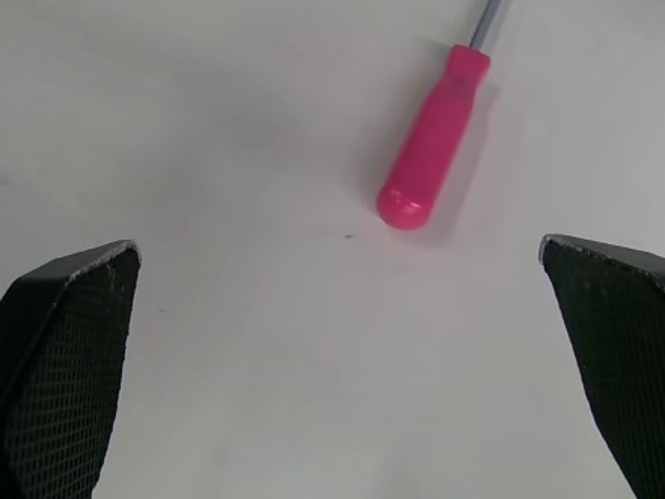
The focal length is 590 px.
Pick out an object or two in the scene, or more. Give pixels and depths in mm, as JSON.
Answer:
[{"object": "screwdriver", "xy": [441, 127], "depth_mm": 219}]

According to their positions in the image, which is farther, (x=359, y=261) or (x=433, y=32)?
(x=433, y=32)

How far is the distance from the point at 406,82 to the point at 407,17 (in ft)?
0.117

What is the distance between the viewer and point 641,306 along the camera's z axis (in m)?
0.077

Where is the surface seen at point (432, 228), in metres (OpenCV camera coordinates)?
(0.037, -0.008, 0.224)

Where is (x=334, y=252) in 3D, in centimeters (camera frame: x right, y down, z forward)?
(0.0, 0.1, 21.8)

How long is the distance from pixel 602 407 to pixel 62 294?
0.250ft

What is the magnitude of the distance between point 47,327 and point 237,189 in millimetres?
160

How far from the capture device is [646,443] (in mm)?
78

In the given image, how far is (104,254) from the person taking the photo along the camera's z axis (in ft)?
0.289

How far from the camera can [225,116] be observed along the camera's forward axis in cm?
23.2

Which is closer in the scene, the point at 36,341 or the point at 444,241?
the point at 36,341

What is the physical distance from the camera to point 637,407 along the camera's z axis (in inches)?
3.13

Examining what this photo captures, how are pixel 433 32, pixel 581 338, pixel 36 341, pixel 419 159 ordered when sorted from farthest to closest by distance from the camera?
pixel 433 32
pixel 419 159
pixel 581 338
pixel 36 341

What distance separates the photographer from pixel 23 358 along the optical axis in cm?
6.1

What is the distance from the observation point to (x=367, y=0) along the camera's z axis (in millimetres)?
260

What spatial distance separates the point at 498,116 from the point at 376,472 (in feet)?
0.481

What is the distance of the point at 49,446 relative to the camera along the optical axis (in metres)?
0.064
